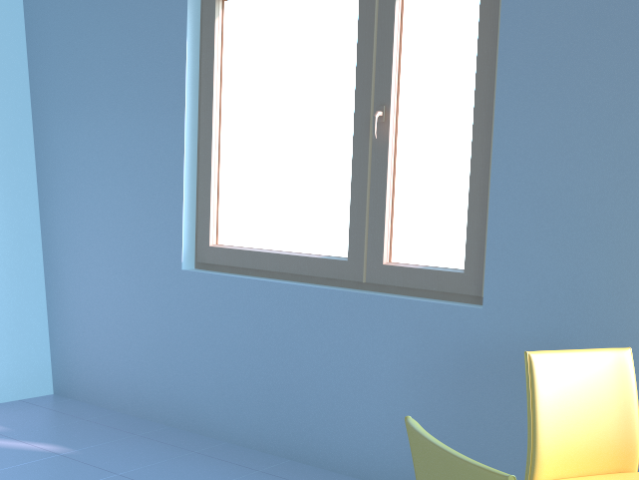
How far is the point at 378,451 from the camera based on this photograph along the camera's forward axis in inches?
129

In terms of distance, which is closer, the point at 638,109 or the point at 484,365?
the point at 638,109

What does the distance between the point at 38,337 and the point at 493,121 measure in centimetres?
262

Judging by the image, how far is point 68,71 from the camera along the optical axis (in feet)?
14.2

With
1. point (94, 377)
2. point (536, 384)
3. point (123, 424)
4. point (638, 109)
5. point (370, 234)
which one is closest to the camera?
point (536, 384)

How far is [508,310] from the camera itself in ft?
9.58

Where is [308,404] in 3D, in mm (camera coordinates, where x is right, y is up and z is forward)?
(-43, -650, 3470)

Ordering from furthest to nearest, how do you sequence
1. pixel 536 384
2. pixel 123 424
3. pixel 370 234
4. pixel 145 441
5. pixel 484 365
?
1. pixel 123 424
2. pixel 145 441
3. pixel 370 234
4. pixel 484 365
5. pixel 536 384

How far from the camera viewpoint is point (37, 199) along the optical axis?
4520 millimetres

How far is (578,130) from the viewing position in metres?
2.76

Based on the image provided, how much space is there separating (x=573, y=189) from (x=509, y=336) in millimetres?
534

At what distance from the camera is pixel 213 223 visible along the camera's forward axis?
3.86 metres

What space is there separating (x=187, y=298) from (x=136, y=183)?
0.60m

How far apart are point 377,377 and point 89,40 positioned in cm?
216

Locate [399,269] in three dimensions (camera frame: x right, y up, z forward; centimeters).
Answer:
(30, -11, 325)

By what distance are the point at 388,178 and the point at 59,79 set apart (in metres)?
1.94

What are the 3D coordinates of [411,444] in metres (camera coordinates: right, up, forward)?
(0.16, -0.36, 1.55)

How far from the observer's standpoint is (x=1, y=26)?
444 centimetres

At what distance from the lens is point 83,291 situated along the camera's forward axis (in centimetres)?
433

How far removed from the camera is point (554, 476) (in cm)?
226

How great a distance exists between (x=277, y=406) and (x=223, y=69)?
1.45 m

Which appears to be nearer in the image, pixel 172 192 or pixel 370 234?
pixel 370 234

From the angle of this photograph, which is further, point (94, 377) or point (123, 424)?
point (94, 377)
